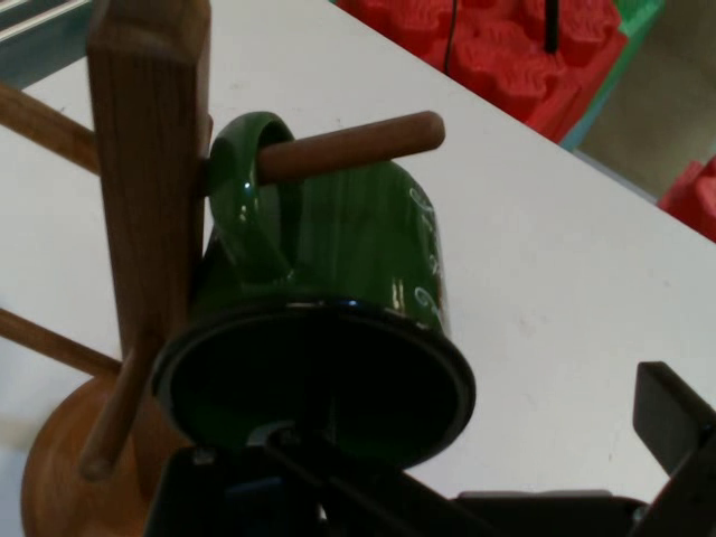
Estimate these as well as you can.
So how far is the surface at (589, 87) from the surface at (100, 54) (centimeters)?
88 centimeters
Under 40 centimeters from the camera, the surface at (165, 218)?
yep
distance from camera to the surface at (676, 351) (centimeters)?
52 centimeters
